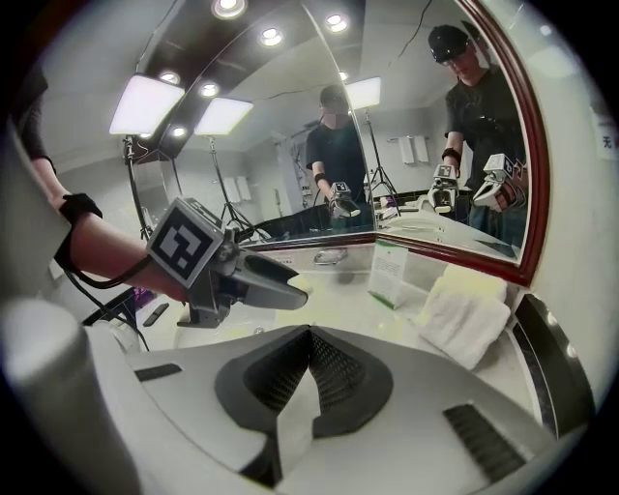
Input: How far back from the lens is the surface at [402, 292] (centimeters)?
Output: 33.4 cm
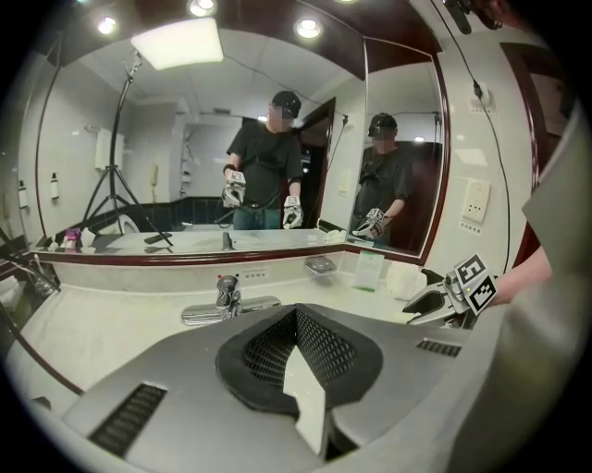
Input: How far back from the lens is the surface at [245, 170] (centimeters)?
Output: 88.6 cm
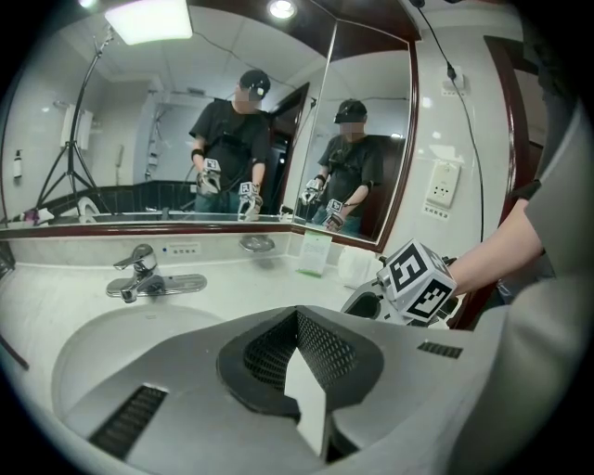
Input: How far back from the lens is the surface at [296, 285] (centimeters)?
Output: 40.6 cm
